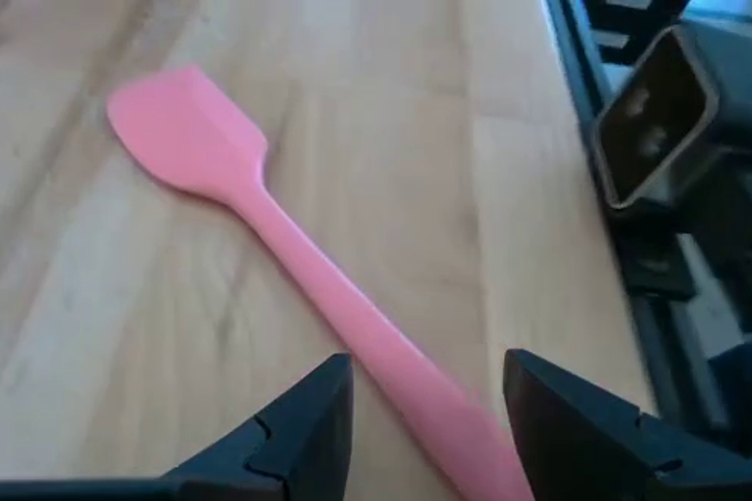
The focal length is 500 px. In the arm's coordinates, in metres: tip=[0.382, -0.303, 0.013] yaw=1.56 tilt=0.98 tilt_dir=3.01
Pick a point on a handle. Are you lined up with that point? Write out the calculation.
Handle: at (391, 361)
Going straight down, the gripper lands at: (407, 399)
Offset right in the image ≈ -0.004 m
Offset up in the image ≈ 0.010 m
Image right, in the arm's axes = (cos(yaw), sin(yaw)) = (cos(1.56), sin(1.56)) = (0.011, 1.000)
Image up, in the arm's axes = (-sin(yaw), cos(yaw)) = (-1.000, 0.011)
Move = offset right * image right + offset up * image up = -0.004 * (0.011, 1.000) + 0.010 * (-1.000, 0.011) = (-0.010, -0.004) m
Goal = tip + move = (0.382, -0.303) + (-0.010, -0.004) = (0.372, -0.307) m
Distance to move = sqrt((-0.010)^2 + (-0.004)^2) = 0.011 m
Lined up (within 0.02 m)? 0.011 < 0.02, so yes
